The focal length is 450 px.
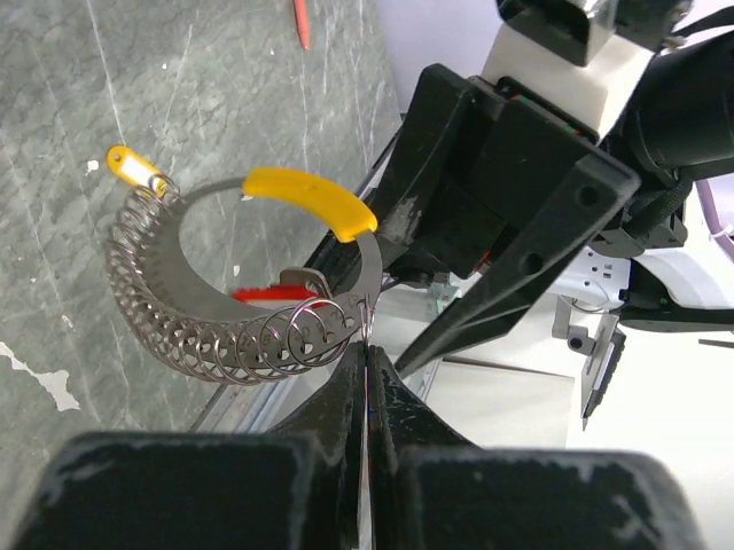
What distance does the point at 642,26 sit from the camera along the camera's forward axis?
14.6cm

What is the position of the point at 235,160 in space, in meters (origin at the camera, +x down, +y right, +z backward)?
(-0.108, -0.120, -0.413)

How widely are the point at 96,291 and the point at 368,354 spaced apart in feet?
0.848

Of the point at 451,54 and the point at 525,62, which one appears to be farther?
the point at 451,54

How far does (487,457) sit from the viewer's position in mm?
35

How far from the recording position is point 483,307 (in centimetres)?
18.9

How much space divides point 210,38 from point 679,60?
0.336 meters

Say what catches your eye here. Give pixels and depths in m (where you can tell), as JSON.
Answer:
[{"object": "keyring", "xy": [195, 327]}, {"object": "curved yellow tag", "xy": [310, 197], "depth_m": 0.199}, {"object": "red-headed key", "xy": [266, 295]}]

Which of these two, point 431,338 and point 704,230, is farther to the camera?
point 704,230

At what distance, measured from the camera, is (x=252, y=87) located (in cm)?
42.2

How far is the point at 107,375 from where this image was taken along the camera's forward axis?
0.324 m

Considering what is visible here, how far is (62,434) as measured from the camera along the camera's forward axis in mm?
300

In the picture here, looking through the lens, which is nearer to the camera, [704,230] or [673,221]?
[673,221]

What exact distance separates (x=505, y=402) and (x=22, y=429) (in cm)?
158.8

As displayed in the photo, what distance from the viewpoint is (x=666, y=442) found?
1.478 metres

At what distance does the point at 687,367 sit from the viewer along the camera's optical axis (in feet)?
3.835

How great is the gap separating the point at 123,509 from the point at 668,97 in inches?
9.89

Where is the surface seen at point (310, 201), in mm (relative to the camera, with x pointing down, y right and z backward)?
(-34, -25, -199)
